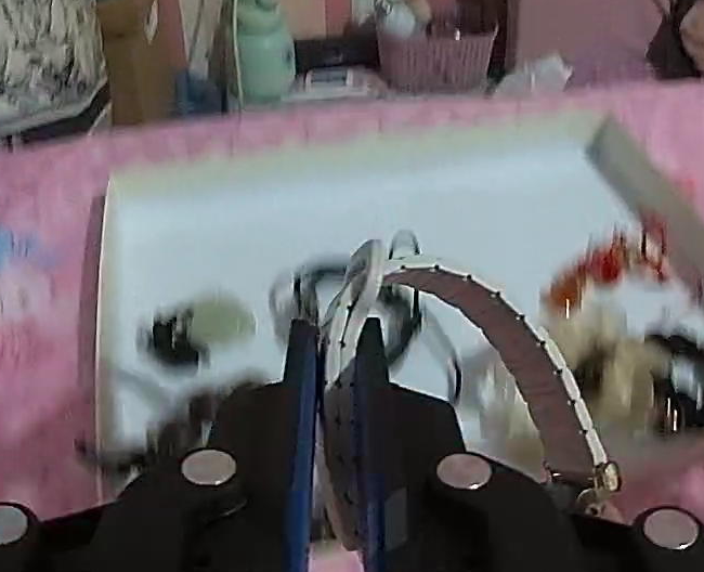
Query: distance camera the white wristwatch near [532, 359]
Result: 138 millimeters
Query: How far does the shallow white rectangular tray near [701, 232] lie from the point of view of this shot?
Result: 349 millimeters
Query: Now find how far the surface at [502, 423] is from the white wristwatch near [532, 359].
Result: 172 millimeters
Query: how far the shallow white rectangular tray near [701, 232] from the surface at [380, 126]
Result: 225 millimeters
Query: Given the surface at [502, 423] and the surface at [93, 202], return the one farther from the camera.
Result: The surface at [93, 202]
